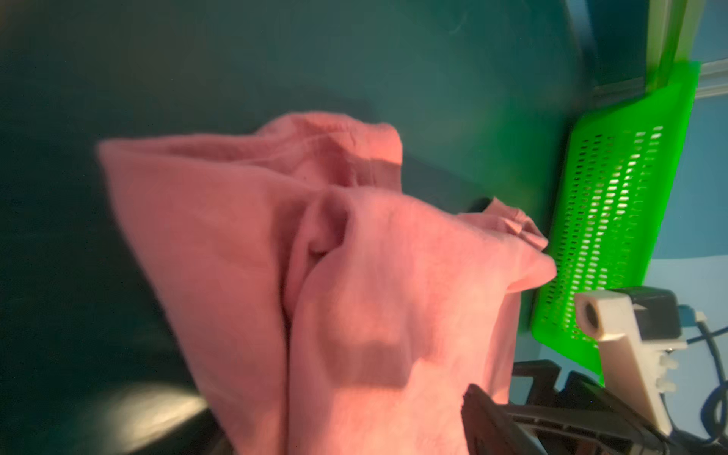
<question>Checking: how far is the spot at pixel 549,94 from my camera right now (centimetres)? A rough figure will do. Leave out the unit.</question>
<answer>27</answer>
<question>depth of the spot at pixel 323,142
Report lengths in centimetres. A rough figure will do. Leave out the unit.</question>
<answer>9</answer>
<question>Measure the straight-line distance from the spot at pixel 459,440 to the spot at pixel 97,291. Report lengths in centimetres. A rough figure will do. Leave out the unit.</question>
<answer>18</answer>
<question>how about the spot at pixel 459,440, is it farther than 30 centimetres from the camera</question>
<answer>no</answer>
